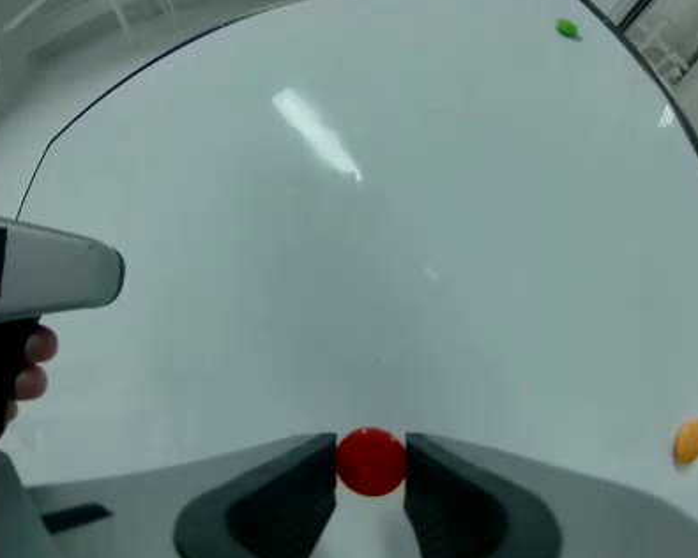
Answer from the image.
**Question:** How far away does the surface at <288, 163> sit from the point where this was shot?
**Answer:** The estimated depth of the surface at <288, 163> from the camera is 0.189 m.

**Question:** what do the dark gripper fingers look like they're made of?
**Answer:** they look like black plastic or rubber.

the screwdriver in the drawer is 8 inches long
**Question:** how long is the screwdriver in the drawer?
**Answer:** 8 inches

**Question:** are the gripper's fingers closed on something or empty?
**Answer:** closed on something

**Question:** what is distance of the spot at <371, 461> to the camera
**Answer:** Measured from the camera, the spot at <371, 461> is 0.093 m away.

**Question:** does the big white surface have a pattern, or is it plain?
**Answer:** plain and glossy

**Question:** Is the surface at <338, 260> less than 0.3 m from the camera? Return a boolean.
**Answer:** True

